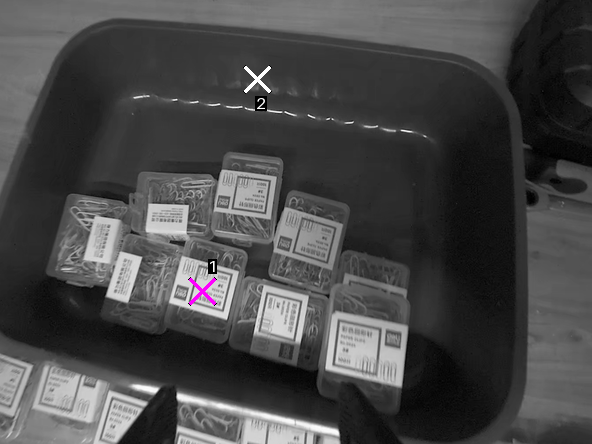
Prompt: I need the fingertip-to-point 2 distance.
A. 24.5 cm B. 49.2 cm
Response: A

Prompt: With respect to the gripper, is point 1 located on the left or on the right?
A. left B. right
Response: A

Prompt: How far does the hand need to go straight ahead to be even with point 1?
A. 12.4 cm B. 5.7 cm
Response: A

